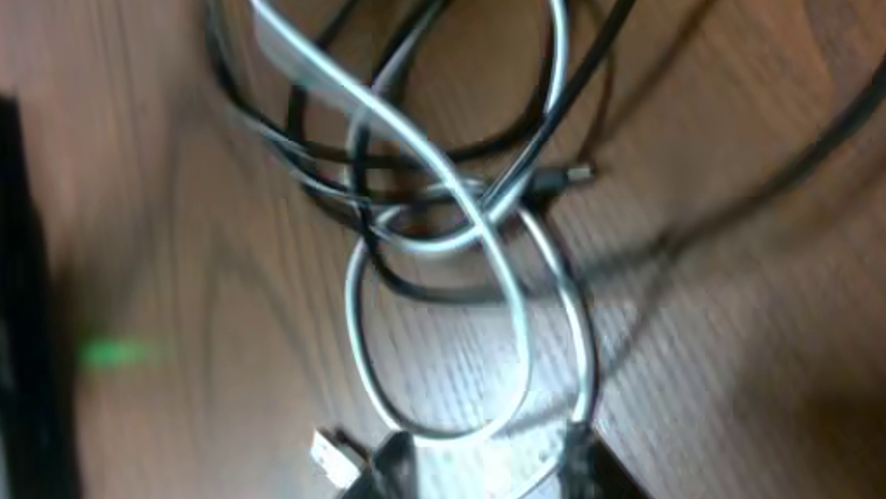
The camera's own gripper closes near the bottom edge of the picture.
Input: How far does the TCP still need to travel forward to reach the level of the white plug near (336,456)?
A) 87 millimetres B) 123 millimetres
Output: A)
Input: Give the horizontal offset in the image from the fingertips to the white plug near (336,456).
A) left 52 millimetres B) right 52 millimetres
Output: A)
